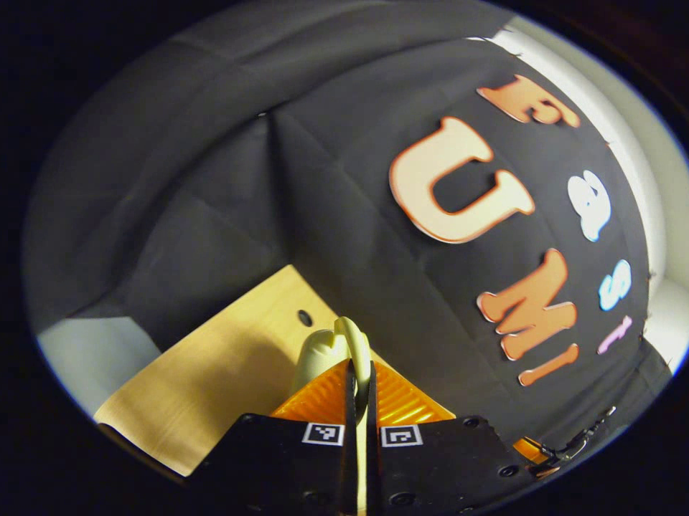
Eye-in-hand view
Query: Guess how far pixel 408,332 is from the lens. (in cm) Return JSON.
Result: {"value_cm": 64.0}
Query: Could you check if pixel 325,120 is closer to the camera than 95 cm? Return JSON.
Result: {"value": true}
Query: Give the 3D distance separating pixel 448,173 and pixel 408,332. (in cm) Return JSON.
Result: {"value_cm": 51.6}
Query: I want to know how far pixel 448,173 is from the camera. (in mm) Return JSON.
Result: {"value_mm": 464}
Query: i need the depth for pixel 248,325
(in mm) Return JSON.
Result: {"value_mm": 423}
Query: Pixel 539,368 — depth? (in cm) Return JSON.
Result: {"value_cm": 45.3}
